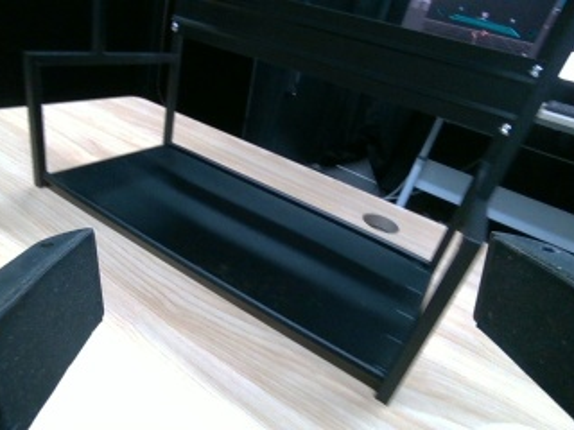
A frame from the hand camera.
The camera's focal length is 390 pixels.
(1) how far between the spot at (112, 273) and the spot at (38, 335)
(Unit: mm) Just the number.
Solution: 254
(2) how far between the spot at (205, 309) and the spot at (92, 151)
(Unit: mm) Just the number.
Solution: 299
(3) how far between the spot at (27, 212) and the spot at (33, 153)
(Unit: mm) Just the number.
Solution: 67
(4) Check which of the spot at (33, 153) and the spot at (205, 309) is farther from the camera.
Solution: spot at (33, 153)
(5) Quick one: depth of the spot at (246, 386) (mm)? Just the number.
Solution: 249
(6) I need to know which is nearer the camera, the spot at (27, 212) or the spot at (38, 335).
Solution: spot at (38, 335)
